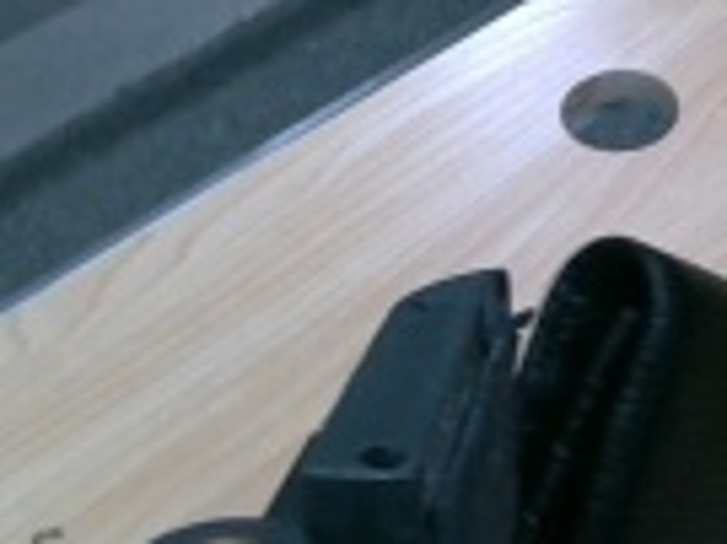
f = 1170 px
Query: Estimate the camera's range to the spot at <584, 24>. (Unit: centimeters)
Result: 51.6 centimeters
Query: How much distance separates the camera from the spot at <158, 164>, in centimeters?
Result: 141.4 centimeters
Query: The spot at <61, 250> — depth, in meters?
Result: 1.360 meters
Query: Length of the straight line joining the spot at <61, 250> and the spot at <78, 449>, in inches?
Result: 37.9 inches
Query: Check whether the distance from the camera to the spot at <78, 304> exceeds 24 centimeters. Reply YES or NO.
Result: YES
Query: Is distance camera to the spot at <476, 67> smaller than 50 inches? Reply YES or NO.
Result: YES
